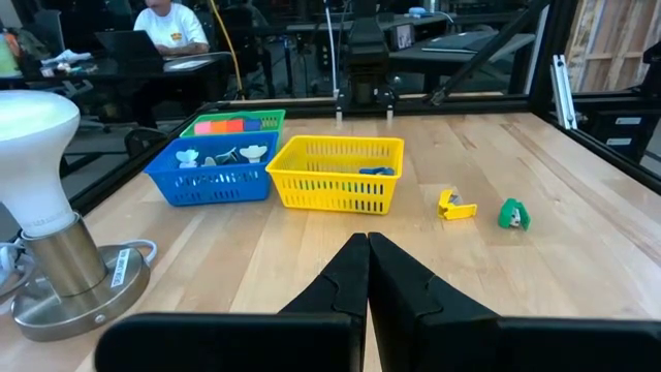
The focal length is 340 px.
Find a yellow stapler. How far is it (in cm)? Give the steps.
Location: (450, 211)
Edges: (439, 205), (476, 205)
Apparent span = 476 − 439 = 37 px
Physical span ≈ 4.0 cm
Depth = focal length × physical span / apparent span = 340 × 4.0 / 37 = 36.8 cm
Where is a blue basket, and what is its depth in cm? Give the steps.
Location: (238, 182)
Edges: (149, 174), (265, 165)
Apparent span = √((265 − 149)² + (174 − 165)²) = 116 px
Physical span ≈ 13.8 cm
Depth = focal length × physical span / apparent span = 340 × 13.8 / 116 = 40.4 cm
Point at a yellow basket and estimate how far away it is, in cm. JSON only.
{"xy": [364, 194], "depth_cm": 36.7}
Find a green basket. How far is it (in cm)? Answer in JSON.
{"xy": [270, 119], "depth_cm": 58.4}
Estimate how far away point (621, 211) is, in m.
0.365
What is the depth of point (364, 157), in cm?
46.7
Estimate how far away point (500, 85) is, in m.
0.756
